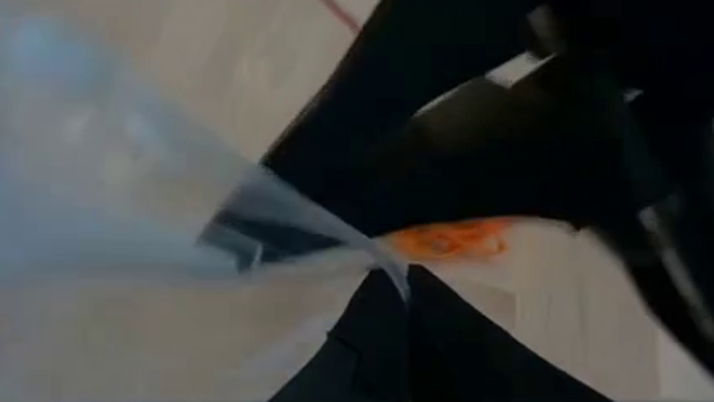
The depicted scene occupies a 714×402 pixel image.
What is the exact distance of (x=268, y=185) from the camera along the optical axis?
0.104m

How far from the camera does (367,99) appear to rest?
9.3 cm

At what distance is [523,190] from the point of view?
9.5 centimetres

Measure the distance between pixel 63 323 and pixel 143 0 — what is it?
174 mm

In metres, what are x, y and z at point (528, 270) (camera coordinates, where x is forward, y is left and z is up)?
(0.294, -0.091, -0.037)

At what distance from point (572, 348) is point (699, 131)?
0.708 ft

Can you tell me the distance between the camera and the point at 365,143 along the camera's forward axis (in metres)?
0.097

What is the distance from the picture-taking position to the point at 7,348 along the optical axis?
210 millimetres

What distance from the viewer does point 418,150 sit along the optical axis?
99 millimetres

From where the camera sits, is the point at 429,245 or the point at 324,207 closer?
the point at 324,207

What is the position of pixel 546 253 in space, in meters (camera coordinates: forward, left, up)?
(0.302, -0.104, -0.029)

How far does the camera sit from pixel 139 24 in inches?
11.29

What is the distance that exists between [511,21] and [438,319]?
1.80 inches

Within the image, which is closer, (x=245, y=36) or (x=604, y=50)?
(x=604, y=50)

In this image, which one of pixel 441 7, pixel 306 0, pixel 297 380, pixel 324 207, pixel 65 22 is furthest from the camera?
pixel 306 0

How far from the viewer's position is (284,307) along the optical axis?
0.248 metres

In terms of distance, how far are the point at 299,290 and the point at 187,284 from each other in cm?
5.0

